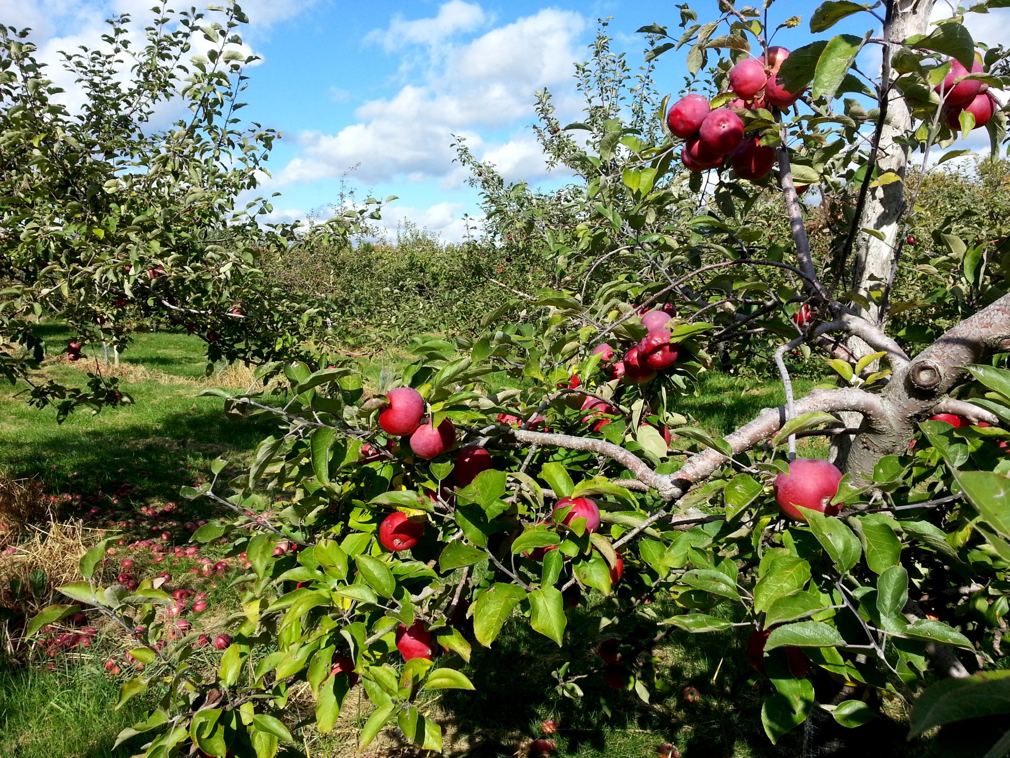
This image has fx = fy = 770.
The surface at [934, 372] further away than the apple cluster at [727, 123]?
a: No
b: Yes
a

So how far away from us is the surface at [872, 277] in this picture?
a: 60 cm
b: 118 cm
b

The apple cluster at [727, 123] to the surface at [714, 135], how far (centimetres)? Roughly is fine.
2 cm

